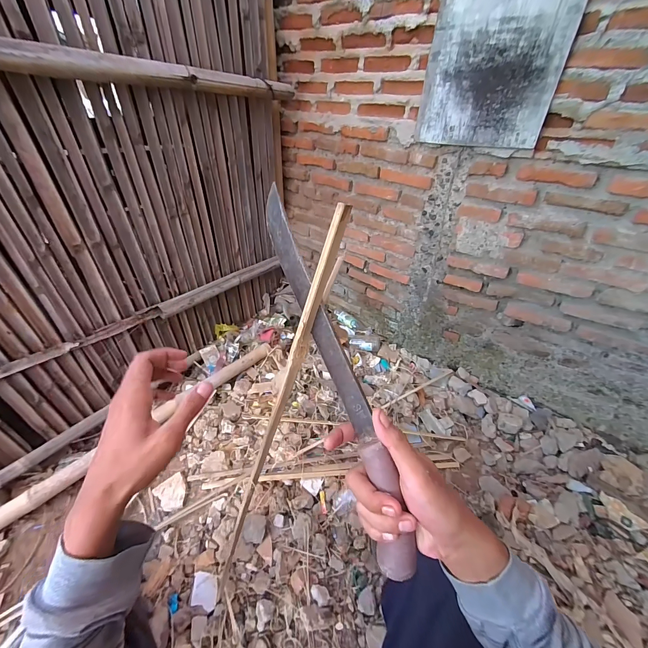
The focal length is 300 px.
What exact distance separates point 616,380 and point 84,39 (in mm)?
2033

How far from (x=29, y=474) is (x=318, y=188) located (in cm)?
161.8

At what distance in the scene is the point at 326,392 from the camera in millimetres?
1333

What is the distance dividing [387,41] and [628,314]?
124.8cm

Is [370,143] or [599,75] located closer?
[599,75]

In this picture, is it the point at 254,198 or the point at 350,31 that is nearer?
the point at 350,31

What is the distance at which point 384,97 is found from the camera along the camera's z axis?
3.693ft

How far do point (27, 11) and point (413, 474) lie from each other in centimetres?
125.7

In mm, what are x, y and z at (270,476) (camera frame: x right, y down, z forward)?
(-192, 542, 1069)

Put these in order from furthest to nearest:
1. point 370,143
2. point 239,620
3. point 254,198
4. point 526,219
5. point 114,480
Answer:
point 254,198
point 370,143
point 526,219
point 239,620
point 114,480

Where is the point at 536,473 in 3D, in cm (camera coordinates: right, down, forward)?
(81.8, 57.7, 116.1)

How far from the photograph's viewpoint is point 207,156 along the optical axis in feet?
3.817

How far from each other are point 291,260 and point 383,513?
0.264 m

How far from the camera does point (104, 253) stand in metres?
1.008

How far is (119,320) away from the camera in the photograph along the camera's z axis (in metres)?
1.126

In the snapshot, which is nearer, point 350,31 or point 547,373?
point 350,31

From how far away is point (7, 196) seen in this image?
792mm

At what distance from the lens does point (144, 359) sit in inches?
12.95

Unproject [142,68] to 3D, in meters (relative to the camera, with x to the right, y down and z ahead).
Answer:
(-0.524, -0.739, 0.868)

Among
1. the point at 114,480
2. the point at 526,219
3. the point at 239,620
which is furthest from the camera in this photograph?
the point at 526,219

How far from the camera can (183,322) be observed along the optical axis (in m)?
1.364

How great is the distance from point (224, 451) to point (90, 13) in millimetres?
1366

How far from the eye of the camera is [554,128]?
896 mm
